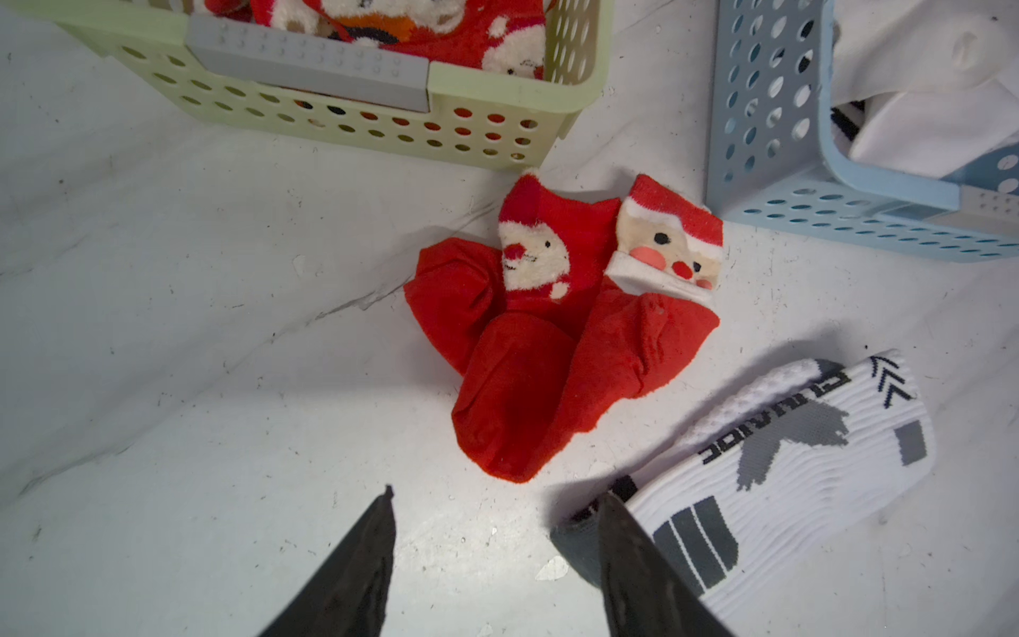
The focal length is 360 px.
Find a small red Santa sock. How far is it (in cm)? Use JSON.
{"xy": [557, 235], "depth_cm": 19.4}
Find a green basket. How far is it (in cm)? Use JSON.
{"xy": [493, 122], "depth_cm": 16.1}
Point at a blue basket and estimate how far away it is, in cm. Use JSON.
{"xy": [783, 182], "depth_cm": 16.7}
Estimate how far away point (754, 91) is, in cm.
19.0
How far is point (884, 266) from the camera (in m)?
0.240
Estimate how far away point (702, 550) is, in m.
0.194
